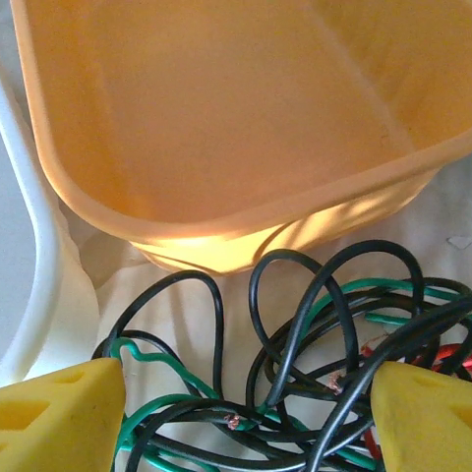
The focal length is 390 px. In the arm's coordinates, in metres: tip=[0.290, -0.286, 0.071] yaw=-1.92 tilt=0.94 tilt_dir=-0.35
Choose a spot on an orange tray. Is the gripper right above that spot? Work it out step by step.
Orange tray: at (260, 118)
Spot straight below the gripper: (246, 401)
Gap right in the picture ≈ 0.007 m
Gap up in the picture ≈ 0.137 m
Picture right, in the arm's axes = (cos(yaw), sin(yaw)) = (cos(-1.92), sin(-1.92)) = (-0.342, -0.940)
Picture up, in the arm's axes = (-sin(yaw), cos(yaw)) = (0.940, -0.342)
Move = gap right × picture right + gap up × picture up = 0.007 × (-0.342, -0.940) + 0.137 × (0.940, -0.342) = (0.126, -0.053) m
Goal = tip + move = (0.290, -0.286) + (0.126, -0.053) = (0.416, -0.339) m
Length of the move = √(0.126² + (-0.053)²) = 0.137 m
Lined up (within 0.02 m)? 0.137 ≥ 0.02, so no
